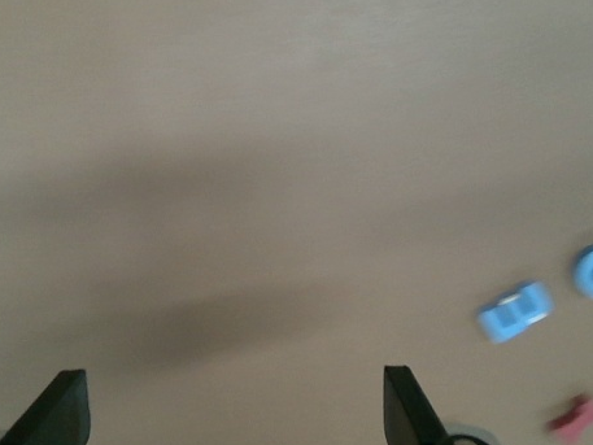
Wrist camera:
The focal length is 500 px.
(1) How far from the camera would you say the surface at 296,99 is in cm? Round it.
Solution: That's 28 cm.
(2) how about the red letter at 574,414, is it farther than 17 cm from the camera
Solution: Yes.
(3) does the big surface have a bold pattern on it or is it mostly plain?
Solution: it's mostly plain, with some soft, blurry darker patches.
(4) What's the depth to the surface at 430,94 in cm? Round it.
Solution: It's roughly 28 cm from the lens.
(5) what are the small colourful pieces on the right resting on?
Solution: a plain beige-grey surface
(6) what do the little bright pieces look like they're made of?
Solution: plastic or foam, by the look of it
